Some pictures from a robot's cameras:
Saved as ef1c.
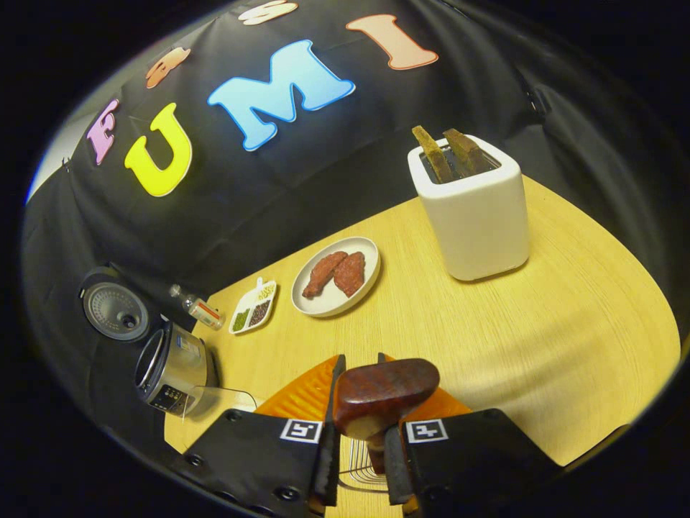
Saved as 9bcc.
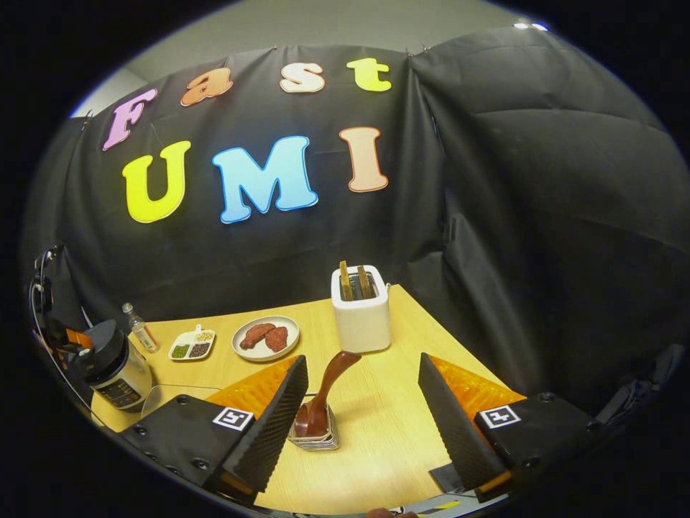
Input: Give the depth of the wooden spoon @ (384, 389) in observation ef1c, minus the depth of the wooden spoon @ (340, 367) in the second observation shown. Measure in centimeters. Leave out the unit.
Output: -20.8
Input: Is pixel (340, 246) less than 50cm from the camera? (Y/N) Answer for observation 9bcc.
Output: N.
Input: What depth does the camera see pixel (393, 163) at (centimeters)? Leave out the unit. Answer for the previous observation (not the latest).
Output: 58.2
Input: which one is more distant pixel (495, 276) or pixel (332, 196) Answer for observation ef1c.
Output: pixel (332, 196)
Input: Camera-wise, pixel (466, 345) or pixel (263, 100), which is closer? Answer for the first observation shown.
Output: pixel (466, 345)
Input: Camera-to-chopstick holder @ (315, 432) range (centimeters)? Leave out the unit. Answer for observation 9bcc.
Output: 22.3
